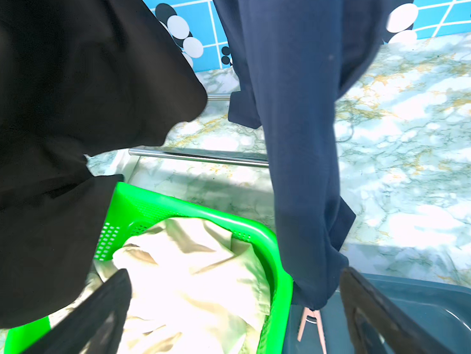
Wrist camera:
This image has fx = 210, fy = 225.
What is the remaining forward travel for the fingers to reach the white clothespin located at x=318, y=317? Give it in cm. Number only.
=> 10.8
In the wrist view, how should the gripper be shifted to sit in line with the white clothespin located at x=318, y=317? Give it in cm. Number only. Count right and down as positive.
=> [+11.9, +22.2]
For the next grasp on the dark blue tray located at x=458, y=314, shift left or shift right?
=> right
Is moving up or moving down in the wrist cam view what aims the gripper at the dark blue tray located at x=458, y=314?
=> down
